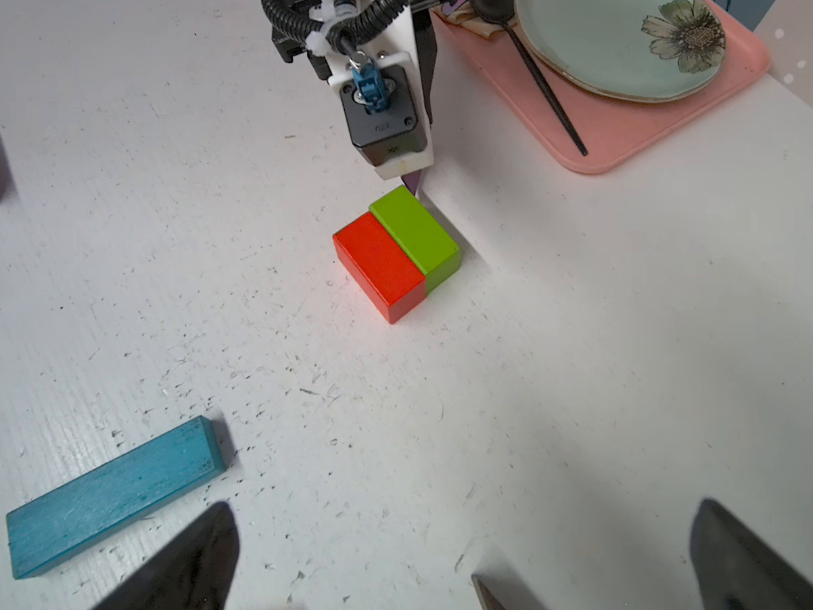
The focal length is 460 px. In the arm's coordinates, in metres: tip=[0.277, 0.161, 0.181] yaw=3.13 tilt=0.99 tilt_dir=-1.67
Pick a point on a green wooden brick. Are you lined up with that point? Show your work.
Green wooden brick: at (404, 216)
Where the gripper would land if it went straight down: (425, 537)
Gap right in the picture ~ -0.025 m
Gap up in the picture ~ 0.170 m
Picture right, in the arm's axes = (cos(yaw), sin(yaw)) = (cos(3.13), sin(3.13)) = (-1.000, 0.012)
Picture up, in the arm's axes = (-sin(yaw), cos(yaw)) = (-0.012, -1.000)
Move = gap right * picture right + gap up * picture up = -0.025 * (-1.000, 0.012) + 0.170 * (-0.012, -1.000) = (0.023, -0.170) m
New position = tip + move = (0.277, 0.161) + (0.023, -0.170) = (0.300, -0.009) m
Distance to move = sqrt(0.023**2 + (-0.170)**2) = 0.172 m
Lined up (within 0.02 m)? 0.172 >= 0.02, so no
